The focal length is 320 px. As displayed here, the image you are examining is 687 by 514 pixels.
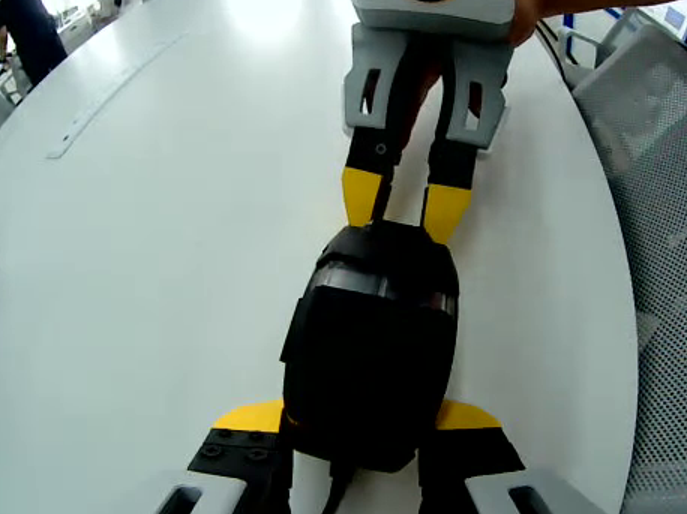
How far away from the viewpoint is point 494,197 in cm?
20.4

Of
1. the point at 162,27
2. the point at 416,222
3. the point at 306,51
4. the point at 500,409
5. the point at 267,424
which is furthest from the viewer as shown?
the point at 162,27

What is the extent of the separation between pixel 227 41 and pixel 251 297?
1.272 ft

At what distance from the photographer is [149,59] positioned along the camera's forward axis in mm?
364

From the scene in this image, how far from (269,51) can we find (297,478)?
41.1 cm

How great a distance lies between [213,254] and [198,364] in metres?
0.07

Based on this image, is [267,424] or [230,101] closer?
[267,424]

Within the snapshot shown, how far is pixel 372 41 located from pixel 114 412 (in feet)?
0.86

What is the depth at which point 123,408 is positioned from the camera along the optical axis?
0.14 m

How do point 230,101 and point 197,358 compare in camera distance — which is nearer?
point 197,358

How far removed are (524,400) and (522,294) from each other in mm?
65

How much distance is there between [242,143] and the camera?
23.7 centimetres

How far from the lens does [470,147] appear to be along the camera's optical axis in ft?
0.47

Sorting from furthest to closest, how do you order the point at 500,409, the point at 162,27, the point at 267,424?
the point at 162,27 > the point at 500,409 > the point at 267,424

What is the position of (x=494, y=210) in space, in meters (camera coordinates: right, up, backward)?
(0.103, 0.032, -0.199)

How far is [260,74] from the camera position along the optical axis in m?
0.29

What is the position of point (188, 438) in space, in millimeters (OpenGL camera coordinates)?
(-87, -98, -138)

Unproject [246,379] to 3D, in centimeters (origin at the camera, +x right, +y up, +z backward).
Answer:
(-5.3, -6.6, -15.7)

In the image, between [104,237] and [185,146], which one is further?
[185,146]

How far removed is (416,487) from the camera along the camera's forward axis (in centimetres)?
12.0

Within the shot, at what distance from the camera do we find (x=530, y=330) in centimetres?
16.2

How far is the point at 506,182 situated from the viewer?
0.21 meters

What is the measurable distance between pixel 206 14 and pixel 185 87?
1.107 ft
